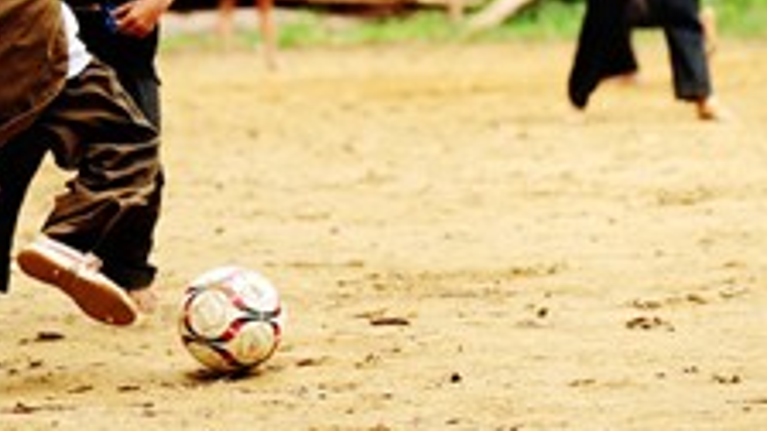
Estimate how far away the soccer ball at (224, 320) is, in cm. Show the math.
Endpoints: (232, 266), (232, 374)
Actual size ≈ 27.5 cm
Size in pixels = 374 - 266 = 108 px
Focal length ≈ 2950 px
Depth = focal length · actual size / size in pixels = 2950 · 27.5 / 108 = 751.2 cm
